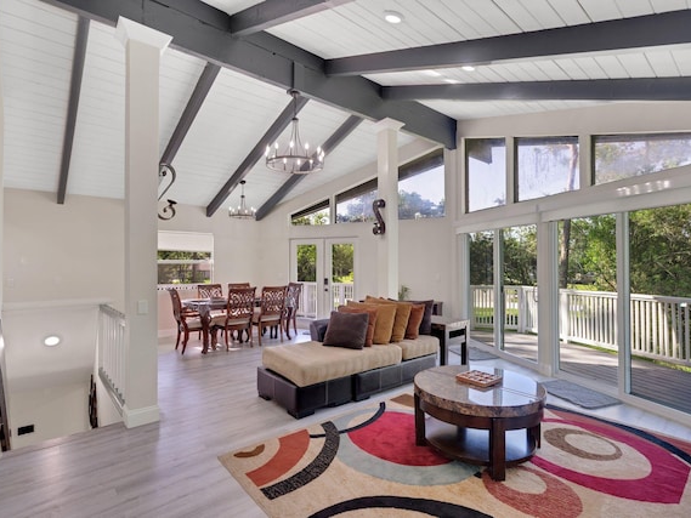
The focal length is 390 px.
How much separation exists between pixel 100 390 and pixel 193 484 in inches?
127

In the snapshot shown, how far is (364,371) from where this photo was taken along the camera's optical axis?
3.99 meters

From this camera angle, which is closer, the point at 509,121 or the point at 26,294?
the point at 509,121

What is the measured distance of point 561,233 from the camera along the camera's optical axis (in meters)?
4.68

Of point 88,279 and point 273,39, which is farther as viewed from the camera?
point 88,279

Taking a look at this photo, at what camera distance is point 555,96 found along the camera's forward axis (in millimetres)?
3871

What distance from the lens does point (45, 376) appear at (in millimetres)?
5303

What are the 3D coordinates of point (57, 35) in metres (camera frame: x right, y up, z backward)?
(-2.86, 2.23, -4.04)

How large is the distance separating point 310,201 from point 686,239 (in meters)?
6.90

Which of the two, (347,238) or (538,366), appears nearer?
(538,366)

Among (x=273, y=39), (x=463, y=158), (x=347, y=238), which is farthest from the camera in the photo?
(x=347, y=238)

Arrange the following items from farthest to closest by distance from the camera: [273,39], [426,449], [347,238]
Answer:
[347,238], [273,39], [426,449]

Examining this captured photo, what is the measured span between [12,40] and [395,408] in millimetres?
5221

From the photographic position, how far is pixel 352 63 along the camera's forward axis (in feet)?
14.7

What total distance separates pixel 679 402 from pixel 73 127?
24.9ft

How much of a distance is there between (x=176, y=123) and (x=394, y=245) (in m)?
3.67

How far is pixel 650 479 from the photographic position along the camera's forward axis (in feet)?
7.95

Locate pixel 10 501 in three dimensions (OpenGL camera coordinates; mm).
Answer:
(-1951, -1419, -2375)

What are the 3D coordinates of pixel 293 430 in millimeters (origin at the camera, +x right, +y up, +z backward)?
(-433, -1441, -3309)

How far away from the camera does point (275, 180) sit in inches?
326

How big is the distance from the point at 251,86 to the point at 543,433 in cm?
523

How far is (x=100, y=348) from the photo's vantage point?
5.20m

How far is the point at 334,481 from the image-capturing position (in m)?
2.51
